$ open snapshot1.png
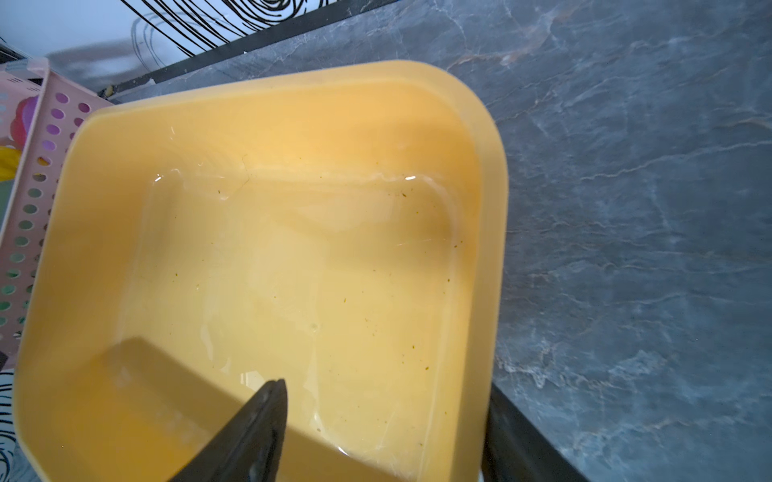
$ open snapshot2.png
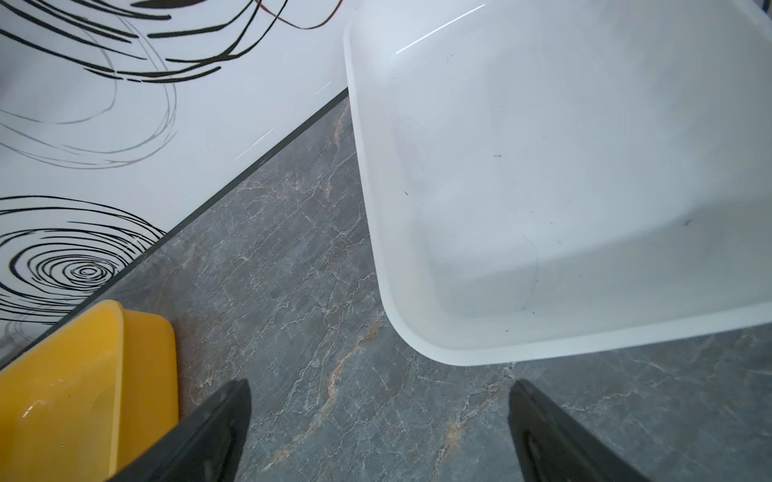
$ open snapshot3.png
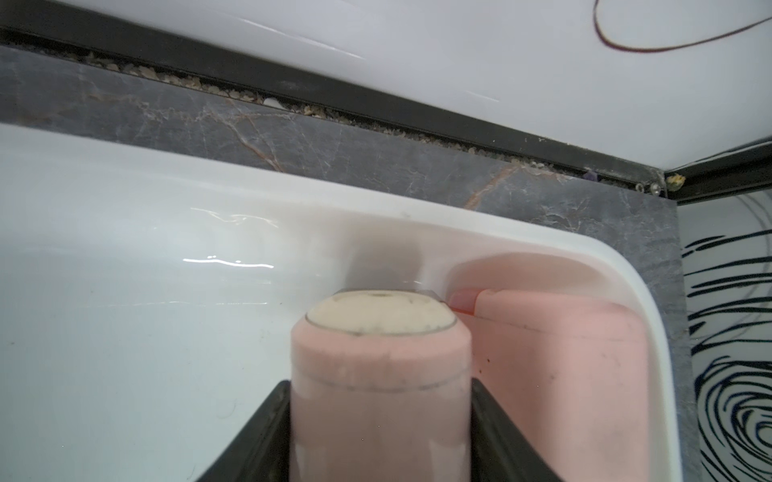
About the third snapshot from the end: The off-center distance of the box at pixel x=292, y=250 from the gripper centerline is 6.4 centimeters to the left.
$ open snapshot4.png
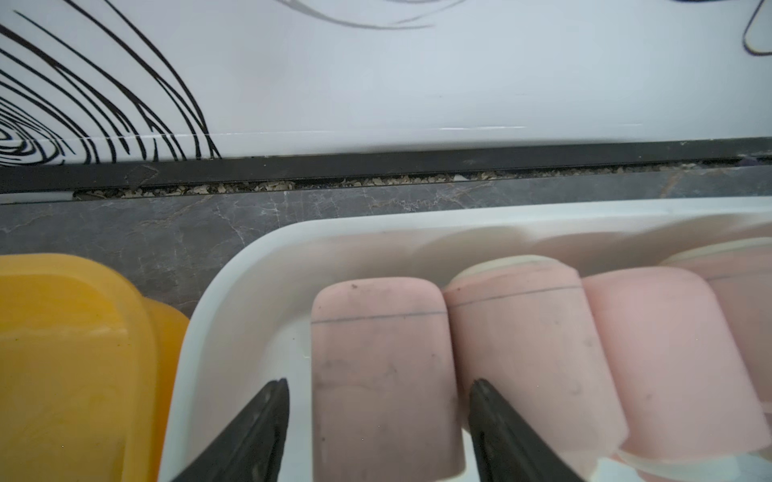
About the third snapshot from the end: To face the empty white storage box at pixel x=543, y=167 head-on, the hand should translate 14.5 centimeters to the right and 3.5 centimeters up.
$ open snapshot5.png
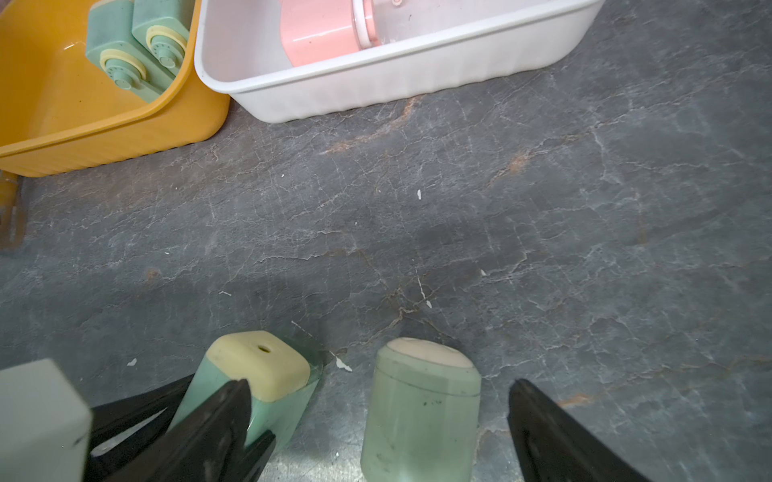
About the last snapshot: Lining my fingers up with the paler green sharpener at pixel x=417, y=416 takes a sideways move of 1.7 centimeters to the right.
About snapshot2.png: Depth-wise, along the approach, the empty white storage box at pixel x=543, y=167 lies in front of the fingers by 17.9 centimeters.
